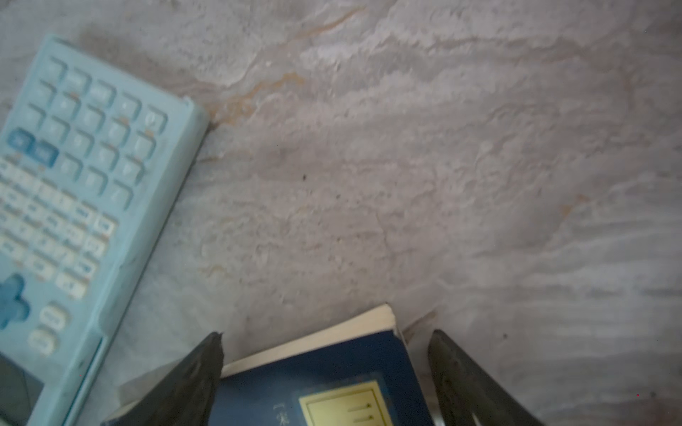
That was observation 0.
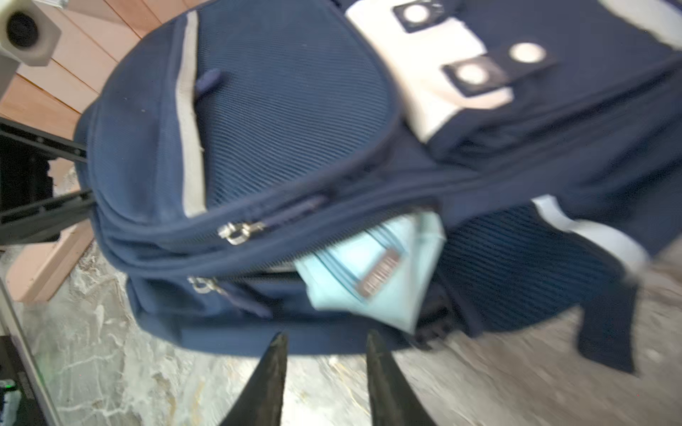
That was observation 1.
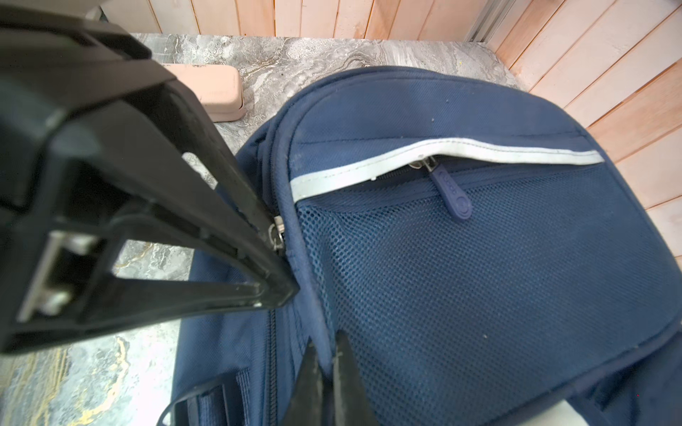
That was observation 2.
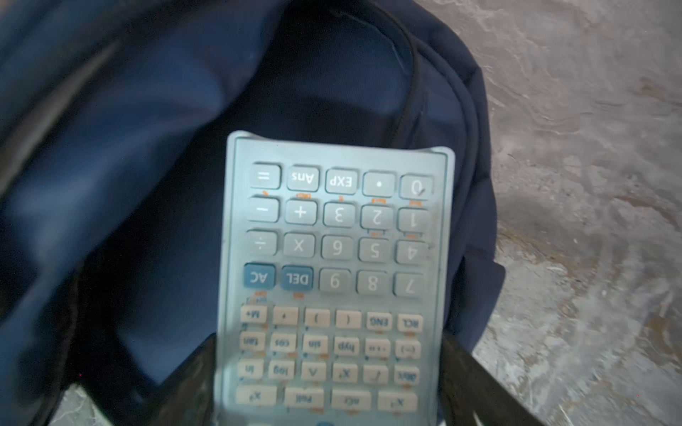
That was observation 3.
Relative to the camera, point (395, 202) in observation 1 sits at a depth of 109 mm.
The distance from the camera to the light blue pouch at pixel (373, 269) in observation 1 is 109 mm.
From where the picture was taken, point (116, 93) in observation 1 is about 147 mm away.
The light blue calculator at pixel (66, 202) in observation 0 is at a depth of 99 mm.
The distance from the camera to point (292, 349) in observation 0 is 95 mm.
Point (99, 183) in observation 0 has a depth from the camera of 98 mm.
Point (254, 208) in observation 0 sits 108 mm from the camera.
